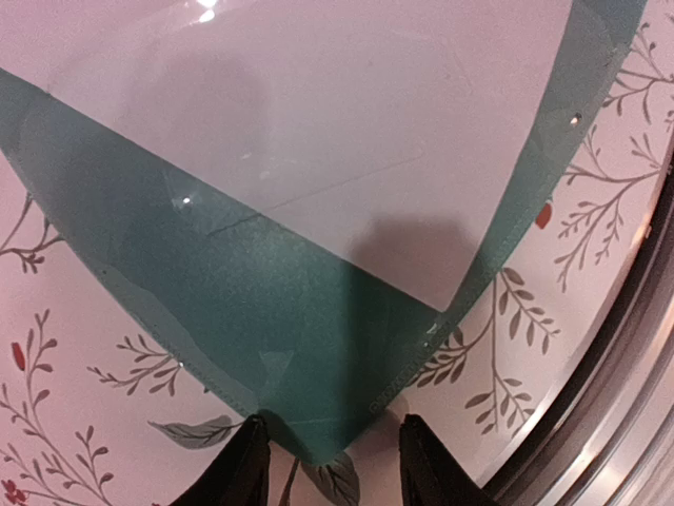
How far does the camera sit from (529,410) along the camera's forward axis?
0.095 meters

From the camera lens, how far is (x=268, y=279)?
9.6 cm

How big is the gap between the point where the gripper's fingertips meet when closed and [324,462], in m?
0.012

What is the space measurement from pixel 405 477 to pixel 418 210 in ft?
0.246

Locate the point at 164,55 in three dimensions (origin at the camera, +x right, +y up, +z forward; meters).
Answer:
(-0.055, 0.062, 0.096)

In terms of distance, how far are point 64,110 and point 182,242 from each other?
0.071 m

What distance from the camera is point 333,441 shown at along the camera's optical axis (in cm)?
9.5

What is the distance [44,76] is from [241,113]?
0.090m

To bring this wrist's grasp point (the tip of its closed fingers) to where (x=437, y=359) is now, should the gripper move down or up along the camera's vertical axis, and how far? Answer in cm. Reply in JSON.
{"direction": "up", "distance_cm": 2.1}

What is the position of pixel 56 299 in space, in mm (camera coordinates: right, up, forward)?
(-94, -18, 96)

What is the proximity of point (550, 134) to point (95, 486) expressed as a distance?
203 millimetres

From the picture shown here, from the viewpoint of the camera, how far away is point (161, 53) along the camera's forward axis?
0.096m

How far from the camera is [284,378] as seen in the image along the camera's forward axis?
0.313 feet

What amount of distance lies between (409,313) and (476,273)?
0.022 meters

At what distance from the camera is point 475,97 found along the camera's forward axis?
3.78 inches

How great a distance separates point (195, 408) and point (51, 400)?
0.205 ft

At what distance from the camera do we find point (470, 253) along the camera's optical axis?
0.095 meters

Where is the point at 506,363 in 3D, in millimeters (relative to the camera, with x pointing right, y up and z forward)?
(51, -35, 95)

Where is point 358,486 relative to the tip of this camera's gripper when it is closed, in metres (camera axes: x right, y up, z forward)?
(0.007, -0.022, 0.002)

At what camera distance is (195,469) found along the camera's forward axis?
3.72 inches

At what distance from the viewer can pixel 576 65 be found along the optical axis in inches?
3.80

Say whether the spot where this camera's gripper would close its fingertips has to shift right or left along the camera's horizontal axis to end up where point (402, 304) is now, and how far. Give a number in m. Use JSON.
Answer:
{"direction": "right", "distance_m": 0.018}
